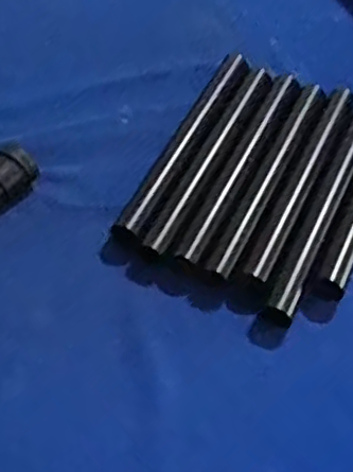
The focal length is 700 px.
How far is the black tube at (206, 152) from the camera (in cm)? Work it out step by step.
Edges: (265, 71), (152, 248)
Real span ≈ 16.8 cm
Span in the image = √((265 - 152)² + (248 - 71)²) = 210 px
Distance from the camera = focal length · real span / span in the image = 700 · 16.8 / 210 = 56.0 cm
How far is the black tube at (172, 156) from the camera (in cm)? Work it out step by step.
Edges: (241, 54), (121, 233)
Real span ≈ 17.5 cm
Span in the image = √((241 - 121)² + (233 - 54)²) = 216 px
Distance from the camera = focal length · real span / span in the image = 700 · 17.5 / 216 = 56.7 cm
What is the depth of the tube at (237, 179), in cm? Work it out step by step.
Edges: (293, 78), (186, 259)
Real span ≈ 16.6 cm
Span in the image = √((293 - 186)² + (259 - 78)²) = 210 px
Distance from the camera = focal length · real span / span in the image = 700 · 16.6 / 210 = 55.3 cm
